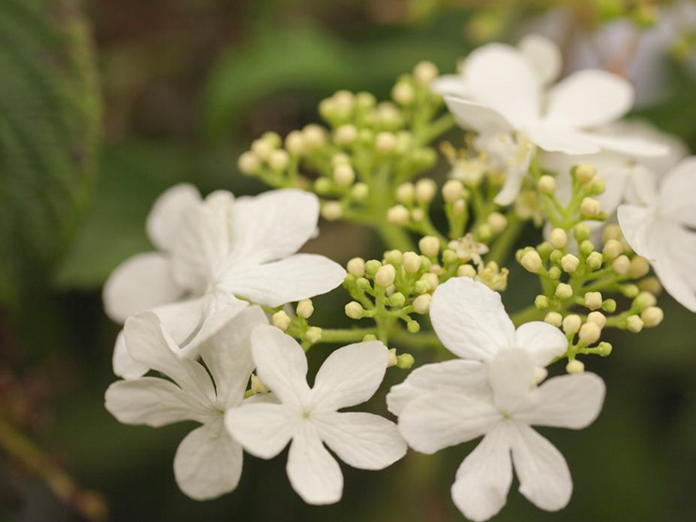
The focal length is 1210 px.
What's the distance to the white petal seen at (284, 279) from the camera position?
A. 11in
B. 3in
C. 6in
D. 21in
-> C
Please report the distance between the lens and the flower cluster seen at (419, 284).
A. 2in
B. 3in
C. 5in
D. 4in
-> C
